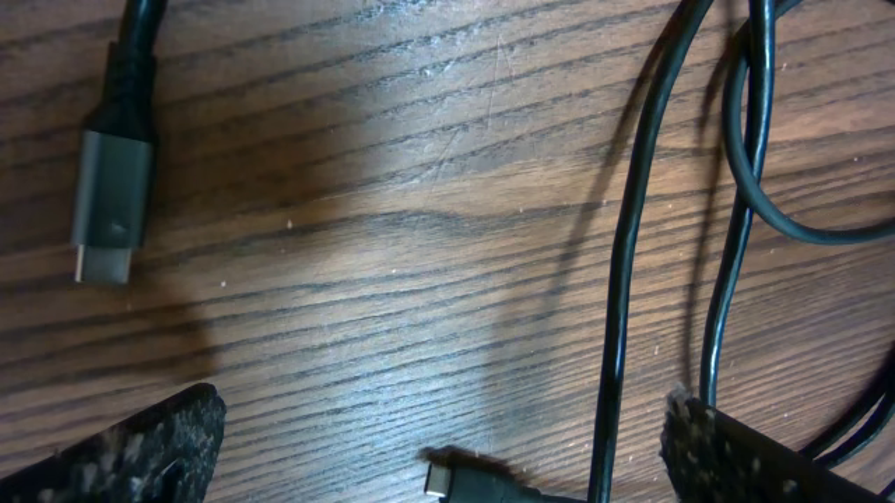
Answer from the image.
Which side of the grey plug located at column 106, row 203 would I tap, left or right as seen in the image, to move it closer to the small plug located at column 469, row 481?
left
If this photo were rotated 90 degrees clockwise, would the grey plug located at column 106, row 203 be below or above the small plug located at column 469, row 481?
above
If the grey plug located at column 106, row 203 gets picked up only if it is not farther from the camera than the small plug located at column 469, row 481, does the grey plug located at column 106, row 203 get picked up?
yes
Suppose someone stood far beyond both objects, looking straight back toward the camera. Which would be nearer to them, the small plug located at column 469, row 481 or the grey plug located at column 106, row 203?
the small plug
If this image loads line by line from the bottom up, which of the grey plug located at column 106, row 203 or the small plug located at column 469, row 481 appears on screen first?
the small plug
